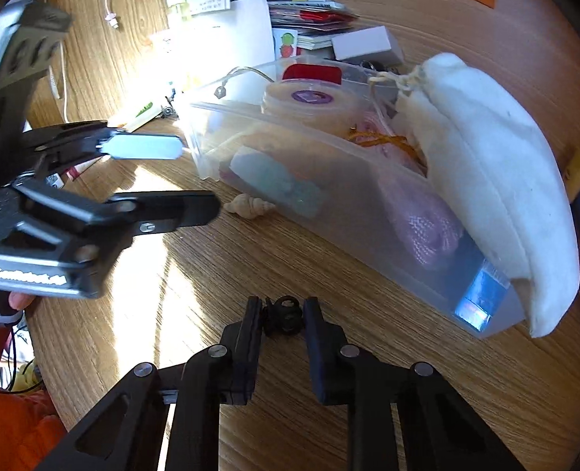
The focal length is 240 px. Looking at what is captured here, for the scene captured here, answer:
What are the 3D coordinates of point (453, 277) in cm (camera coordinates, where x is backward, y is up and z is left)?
(-10.5, -2.1, -8.6)

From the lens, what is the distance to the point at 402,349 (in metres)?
0.109

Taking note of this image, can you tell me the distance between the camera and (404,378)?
0.215ft

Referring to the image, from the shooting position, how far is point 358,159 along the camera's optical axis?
0.099m

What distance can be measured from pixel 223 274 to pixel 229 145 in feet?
0.273

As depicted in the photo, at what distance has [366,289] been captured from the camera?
13.2 cm

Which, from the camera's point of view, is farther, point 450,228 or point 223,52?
point 223,52

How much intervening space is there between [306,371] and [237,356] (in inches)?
1.84

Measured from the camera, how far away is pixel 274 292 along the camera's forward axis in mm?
132

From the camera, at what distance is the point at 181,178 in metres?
0.198

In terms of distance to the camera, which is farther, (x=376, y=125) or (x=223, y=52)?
(x=223, y=52)

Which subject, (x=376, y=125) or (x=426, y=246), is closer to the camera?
(x=426, y=246)

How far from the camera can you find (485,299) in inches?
3.92

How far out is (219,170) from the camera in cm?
18.0

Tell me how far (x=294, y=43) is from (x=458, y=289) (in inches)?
11.54

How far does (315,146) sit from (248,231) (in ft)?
0.245

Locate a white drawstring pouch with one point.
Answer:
[493,180]

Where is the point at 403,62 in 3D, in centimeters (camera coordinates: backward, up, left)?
(-24.5, 24.1, -15.9)
